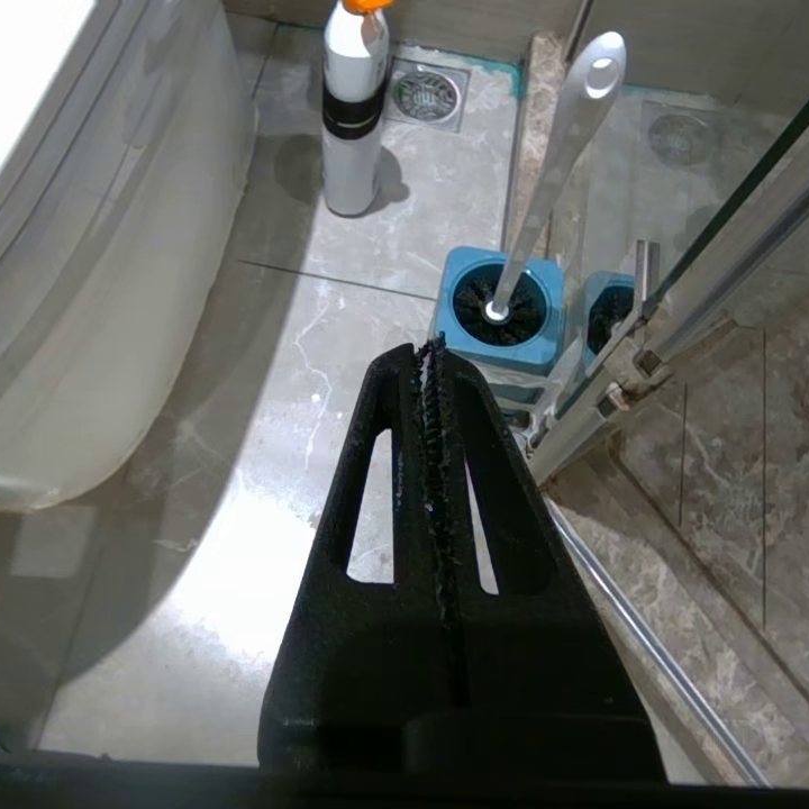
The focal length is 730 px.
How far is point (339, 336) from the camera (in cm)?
79.6
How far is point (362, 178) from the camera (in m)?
0.804
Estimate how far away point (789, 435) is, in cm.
73.6
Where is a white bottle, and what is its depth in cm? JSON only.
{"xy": [358, 37], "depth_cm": 66.1}
